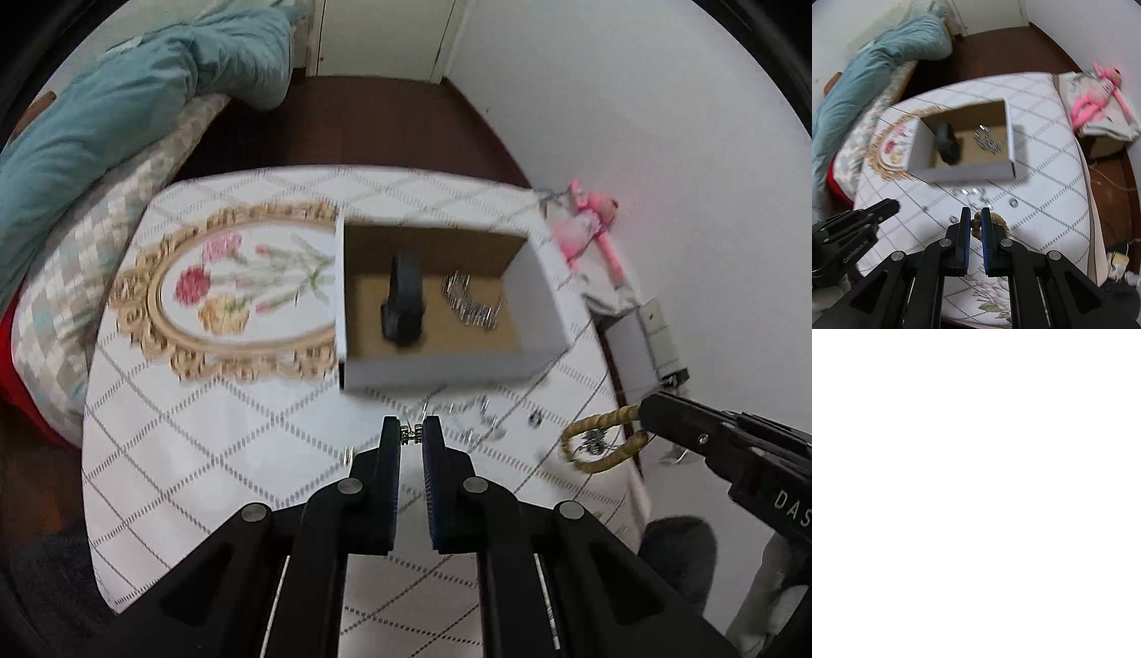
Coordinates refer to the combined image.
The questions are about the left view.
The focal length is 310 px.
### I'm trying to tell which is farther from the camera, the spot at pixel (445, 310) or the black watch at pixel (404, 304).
The spot at pixel (445, 310) is further away.

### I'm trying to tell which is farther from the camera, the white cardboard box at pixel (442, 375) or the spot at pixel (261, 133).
The spot at pixel (261, 133) is further away.

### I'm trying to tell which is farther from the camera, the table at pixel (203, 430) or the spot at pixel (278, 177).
The spot at pixel (278, 177) is further away.

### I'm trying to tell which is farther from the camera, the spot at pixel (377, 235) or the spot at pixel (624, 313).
The spot at pixel (624, 313) is further away.

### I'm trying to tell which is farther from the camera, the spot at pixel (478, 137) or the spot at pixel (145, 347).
The spot at pixel (478, 137) is further away.

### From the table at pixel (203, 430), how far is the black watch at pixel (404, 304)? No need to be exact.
Somewhere around 190 mm.

